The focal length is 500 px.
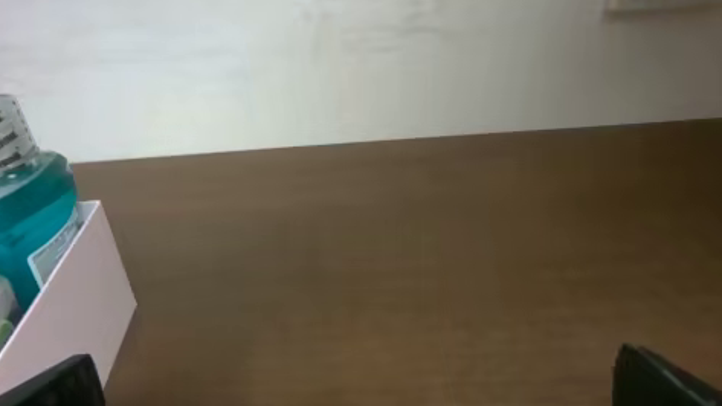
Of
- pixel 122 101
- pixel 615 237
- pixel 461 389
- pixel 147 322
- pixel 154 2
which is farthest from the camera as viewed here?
pixel 122 101

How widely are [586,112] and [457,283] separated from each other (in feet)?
1.209

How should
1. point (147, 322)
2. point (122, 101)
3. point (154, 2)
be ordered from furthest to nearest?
point (122, 101) → point (154, 2) → point (147, 322)

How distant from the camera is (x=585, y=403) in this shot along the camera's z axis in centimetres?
28.4

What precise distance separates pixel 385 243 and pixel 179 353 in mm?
188

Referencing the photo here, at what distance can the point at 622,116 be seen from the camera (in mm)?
635

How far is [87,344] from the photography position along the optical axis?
29.1 centimetres

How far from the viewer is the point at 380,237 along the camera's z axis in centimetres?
43.8

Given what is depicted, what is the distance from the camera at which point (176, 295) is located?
0.378 metres

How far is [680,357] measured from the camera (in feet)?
1.023

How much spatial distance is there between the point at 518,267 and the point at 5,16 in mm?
596

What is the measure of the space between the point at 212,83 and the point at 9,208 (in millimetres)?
344

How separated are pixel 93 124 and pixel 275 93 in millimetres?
229

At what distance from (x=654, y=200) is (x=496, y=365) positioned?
10.71 inches

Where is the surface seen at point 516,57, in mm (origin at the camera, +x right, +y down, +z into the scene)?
(182, -172, 589)

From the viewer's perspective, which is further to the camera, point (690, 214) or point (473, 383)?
point (690, 214)

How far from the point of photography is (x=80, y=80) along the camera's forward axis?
568mm

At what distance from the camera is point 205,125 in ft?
1.982

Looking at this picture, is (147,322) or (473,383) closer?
(473,383)

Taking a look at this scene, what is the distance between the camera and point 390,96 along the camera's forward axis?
1.977 feet

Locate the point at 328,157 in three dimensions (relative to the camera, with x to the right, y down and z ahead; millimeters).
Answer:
(-39, -54, 588)

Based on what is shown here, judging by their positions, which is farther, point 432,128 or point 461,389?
point 432,128

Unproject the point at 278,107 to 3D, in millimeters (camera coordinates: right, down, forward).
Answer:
(-101, -116, 600)
